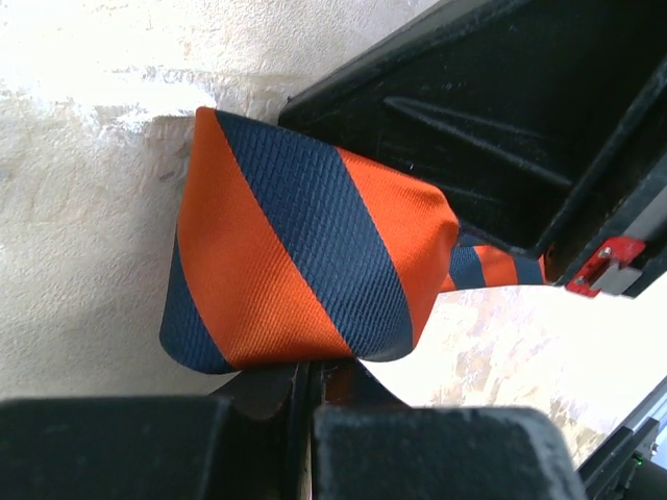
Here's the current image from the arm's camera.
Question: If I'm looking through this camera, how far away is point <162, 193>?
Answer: 112 mm.

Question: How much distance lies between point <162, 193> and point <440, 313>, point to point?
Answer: 142 mm.

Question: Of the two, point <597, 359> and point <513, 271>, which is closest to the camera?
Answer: Point <513, 271>.

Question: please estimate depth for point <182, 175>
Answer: 114 mm.

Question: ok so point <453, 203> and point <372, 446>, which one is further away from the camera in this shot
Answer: Point <453, 203>.

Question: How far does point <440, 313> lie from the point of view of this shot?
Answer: 202 mm.

